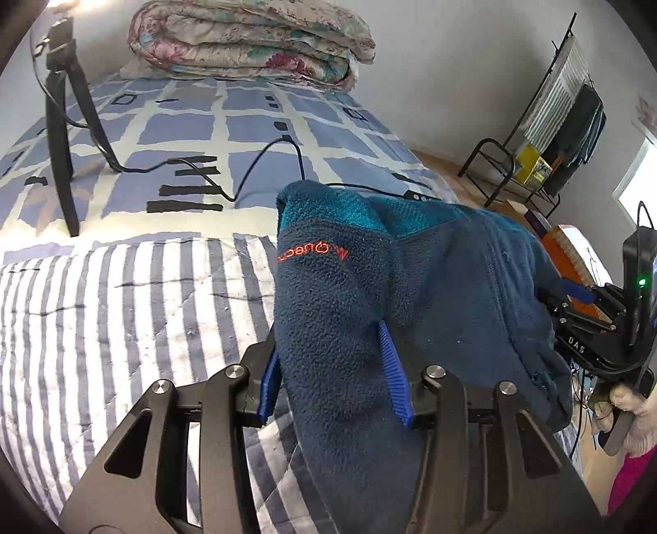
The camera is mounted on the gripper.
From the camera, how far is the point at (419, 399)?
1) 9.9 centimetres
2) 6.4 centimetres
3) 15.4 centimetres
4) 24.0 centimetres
2
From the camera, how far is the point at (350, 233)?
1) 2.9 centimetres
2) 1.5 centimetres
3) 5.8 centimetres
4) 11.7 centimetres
4
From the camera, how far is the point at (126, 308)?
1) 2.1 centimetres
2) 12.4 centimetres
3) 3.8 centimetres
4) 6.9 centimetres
2
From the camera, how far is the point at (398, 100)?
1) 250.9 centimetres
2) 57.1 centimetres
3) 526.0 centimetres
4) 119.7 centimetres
4
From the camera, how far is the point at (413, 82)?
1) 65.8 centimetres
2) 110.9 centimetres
2
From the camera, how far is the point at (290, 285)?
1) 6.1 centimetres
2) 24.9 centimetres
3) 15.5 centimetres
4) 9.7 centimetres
4
